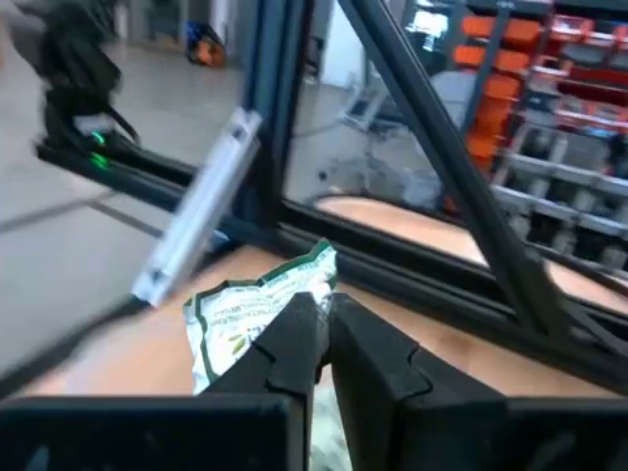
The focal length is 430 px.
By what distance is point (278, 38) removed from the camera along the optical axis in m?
0.278

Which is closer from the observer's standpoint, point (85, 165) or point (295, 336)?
point (295, 336)

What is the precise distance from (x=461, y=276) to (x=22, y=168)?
268.8cm

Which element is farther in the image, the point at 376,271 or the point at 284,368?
the point at 376,271

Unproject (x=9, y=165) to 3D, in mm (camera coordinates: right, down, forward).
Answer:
(-1758, -405, 2286)

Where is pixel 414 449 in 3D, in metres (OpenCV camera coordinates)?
(0.013, 0.028, 0.055)

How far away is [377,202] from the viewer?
468 millimetres

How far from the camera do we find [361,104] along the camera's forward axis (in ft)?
9.360

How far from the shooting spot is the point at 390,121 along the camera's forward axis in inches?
110.26

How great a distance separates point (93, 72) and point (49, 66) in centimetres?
3.9

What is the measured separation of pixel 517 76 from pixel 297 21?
6.534 ft

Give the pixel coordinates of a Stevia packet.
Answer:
(249,312)

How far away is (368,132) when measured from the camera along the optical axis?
2.868m

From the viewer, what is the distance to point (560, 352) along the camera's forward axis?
10.77 inches

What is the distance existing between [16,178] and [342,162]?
2086 millimetres

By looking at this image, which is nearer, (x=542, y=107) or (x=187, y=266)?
(x=187, y=266)

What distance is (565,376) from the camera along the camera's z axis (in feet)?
0.894

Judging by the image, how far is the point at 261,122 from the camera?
0.304m
